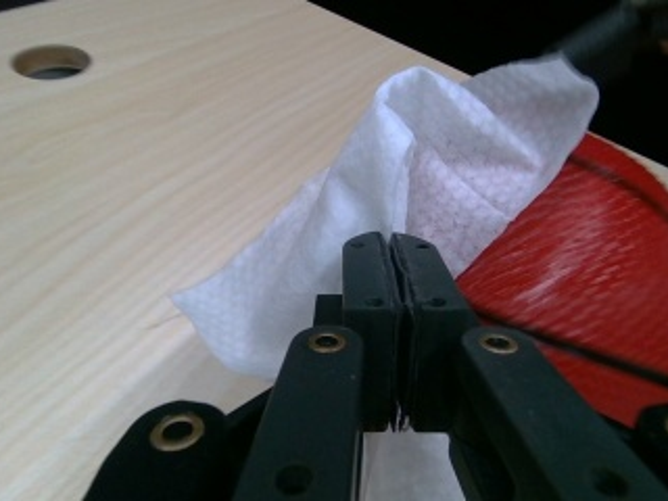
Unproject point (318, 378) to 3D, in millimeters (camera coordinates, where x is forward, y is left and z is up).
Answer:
(63, 2, -18)

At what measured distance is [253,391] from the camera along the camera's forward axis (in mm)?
190

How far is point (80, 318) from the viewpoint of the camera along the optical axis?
0.661ft

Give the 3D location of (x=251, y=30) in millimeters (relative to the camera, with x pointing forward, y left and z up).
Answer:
(404, 73, 196)

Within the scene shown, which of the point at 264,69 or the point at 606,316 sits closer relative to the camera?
the point at 606,316

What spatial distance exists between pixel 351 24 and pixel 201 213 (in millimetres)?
294

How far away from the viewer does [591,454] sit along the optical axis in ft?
0.155

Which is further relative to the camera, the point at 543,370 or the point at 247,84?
the point at 247,84

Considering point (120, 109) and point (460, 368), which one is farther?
point (120, 109)

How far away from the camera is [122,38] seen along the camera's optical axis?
36.2cm

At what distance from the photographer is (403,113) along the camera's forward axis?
125 mm

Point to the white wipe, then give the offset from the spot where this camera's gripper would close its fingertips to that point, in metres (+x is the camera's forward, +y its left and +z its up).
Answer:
(449, 165), offset (0.011, -0.019, 0.031)

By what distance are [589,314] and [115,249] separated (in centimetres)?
20.9

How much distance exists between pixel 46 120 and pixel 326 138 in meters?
0.176

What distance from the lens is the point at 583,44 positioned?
15.8 cm

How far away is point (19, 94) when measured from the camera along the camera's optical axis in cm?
29.8

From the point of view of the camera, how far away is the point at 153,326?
0.669 feet

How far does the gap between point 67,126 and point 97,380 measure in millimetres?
178
